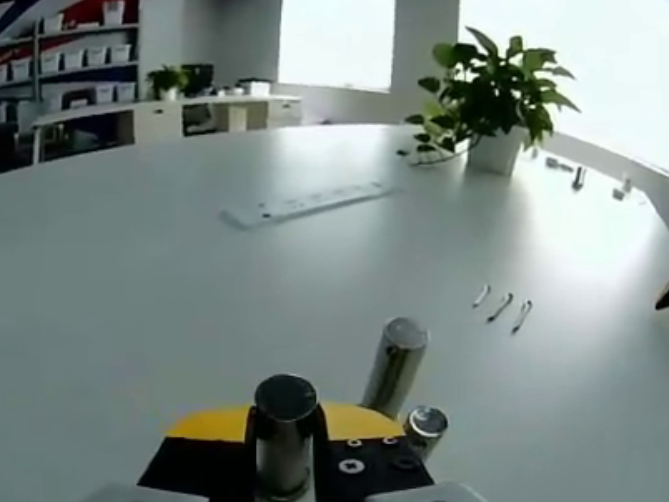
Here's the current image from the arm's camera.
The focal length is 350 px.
Operator: Does the point at (x=140, y=295) appear closer to the camera than the point at (x=313, y=188) in this picture?
Robot: yes
Operator: Compared with the point at (x=4, y=411), is the point at (x=308, y=117) farther from the camera?
Robot: yes
Operator: Which sits further from the lens, the point at (x=272, y=117) or the point at (x=346, y=449)? Reply in plain English.
Robot: The point at (x=272, y=117) is more distant.
Operator: I want to know how far the point at (x=72, y=419) is from the camera. In metres, please. Reply in plain English.
Robot: Looks like 0.129 m.
Operator: how far is the point at (x=313, y=188) from the point at (x=272, y=117) in real life
In metres, please. Reply in plain English.
Robot: About 2.811 m, straight-line.
Operator: Distance of the point at (x=346, y=449) relative to the point at (x=4, y=411)? In metres, please. Reply in plain English.
Robot: My estimate is 0.189 m.
Operator: how far is the point at (x=72, y=419) from the point at (x=308, y=117) in real life
In metres, please. Reply in plain English.
Robot: Just about 3.915 m.
